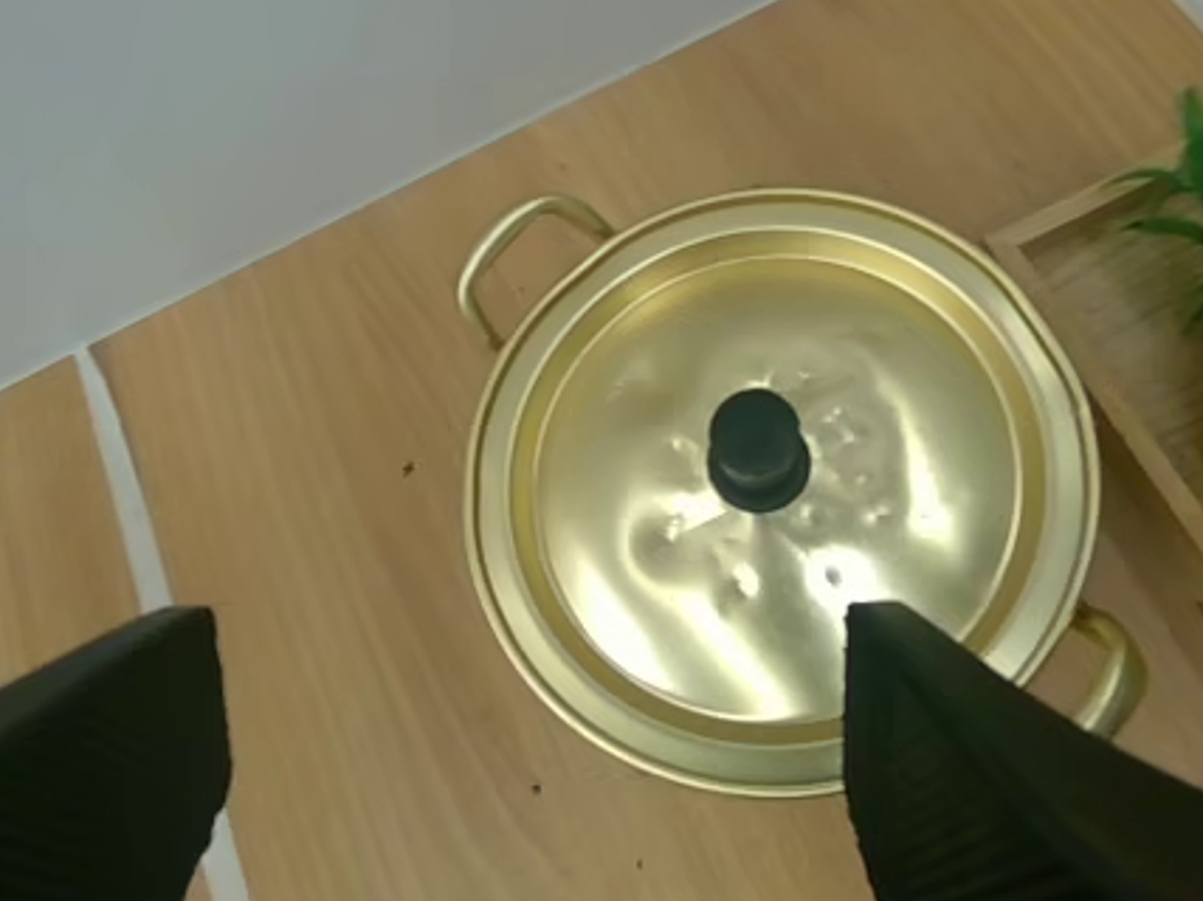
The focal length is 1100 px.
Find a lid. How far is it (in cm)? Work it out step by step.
Position in the image: (883, 578)
Endpoints: (499, 641), (1046, 331)
Size in the image = sqrt((1046 - 499)**2 + (641 - 331)**2) = 629 px
Real size ~ 16.8 cm
Depth = focal length * real size / size in the image = 1100 * 16.8 / 629 = 29.4 cm
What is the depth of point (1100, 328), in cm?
36.0
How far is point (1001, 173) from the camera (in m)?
0.400
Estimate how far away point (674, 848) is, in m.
0.331
